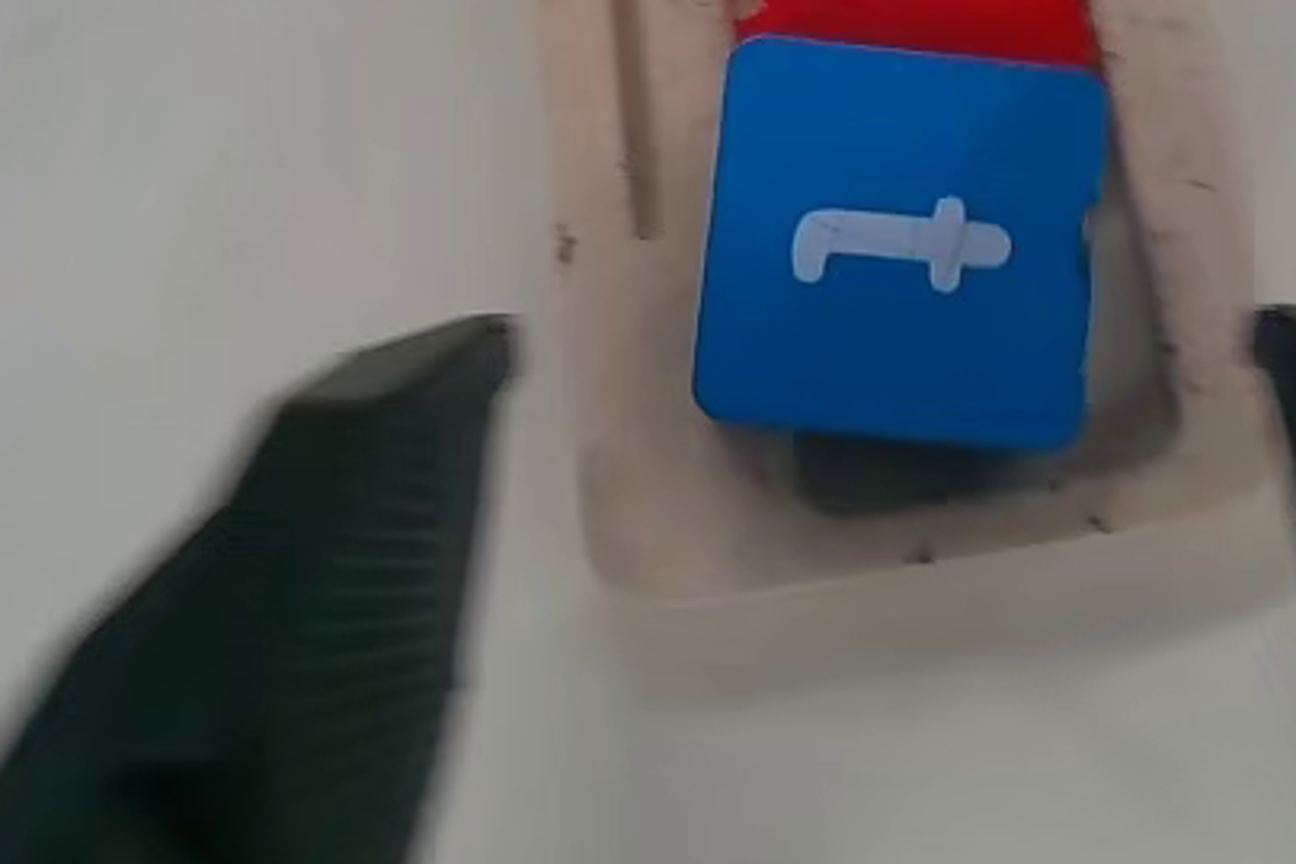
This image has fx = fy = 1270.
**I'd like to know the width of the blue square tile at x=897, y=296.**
Approximately 1.2in.

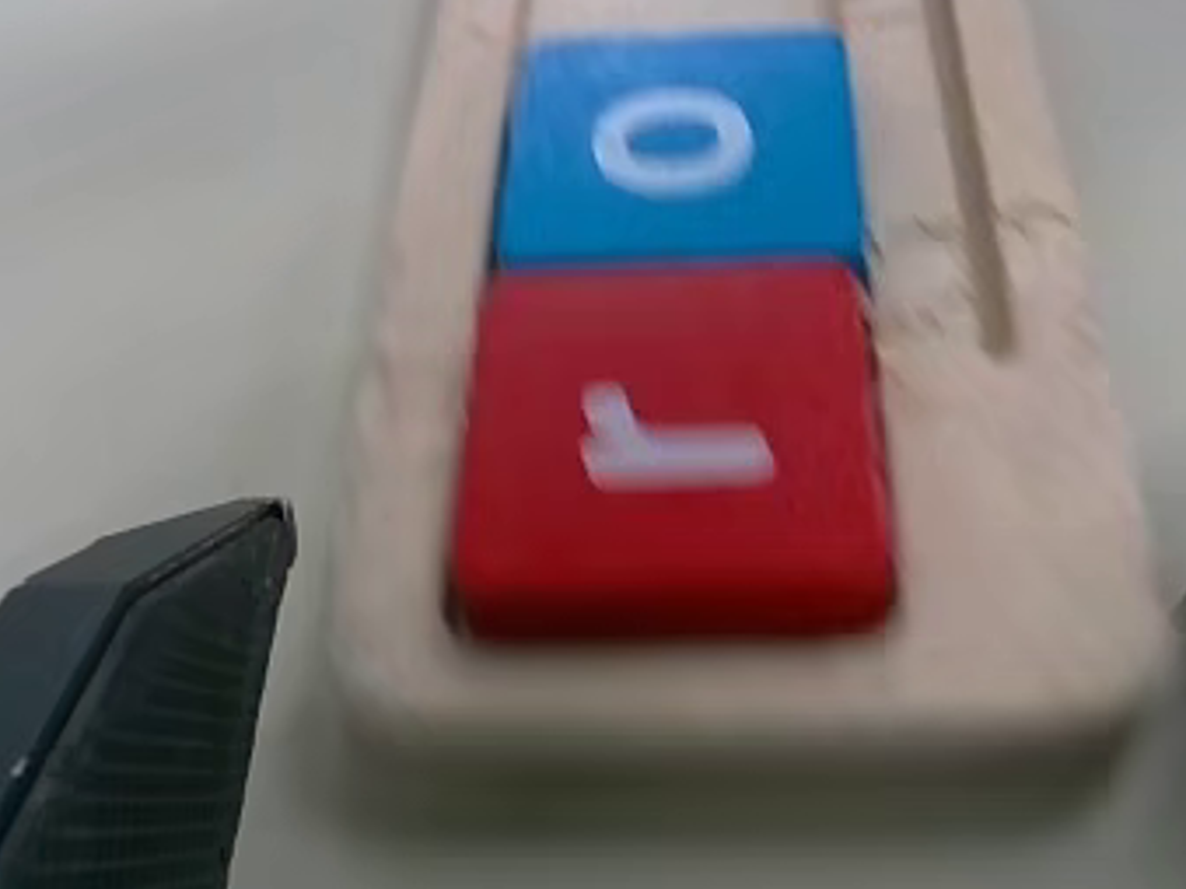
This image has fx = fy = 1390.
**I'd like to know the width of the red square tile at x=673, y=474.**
Approximately 1.1in.

